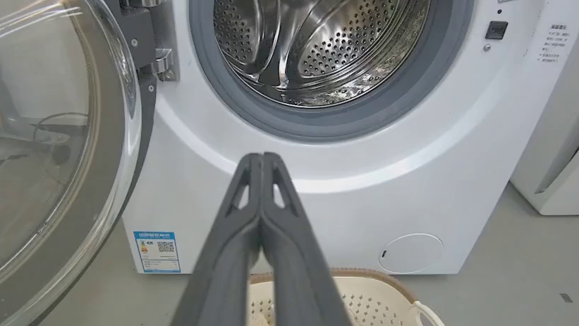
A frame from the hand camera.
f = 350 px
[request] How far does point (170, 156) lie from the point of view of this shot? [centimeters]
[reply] About 47.8 cm.
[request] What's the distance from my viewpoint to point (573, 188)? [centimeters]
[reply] Roughly 80.2 cm.
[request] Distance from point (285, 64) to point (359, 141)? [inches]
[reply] 15.2 in
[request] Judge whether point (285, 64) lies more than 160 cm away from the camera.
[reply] no
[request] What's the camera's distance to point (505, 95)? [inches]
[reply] Looks like 17.9 in.
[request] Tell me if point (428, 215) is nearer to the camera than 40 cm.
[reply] no
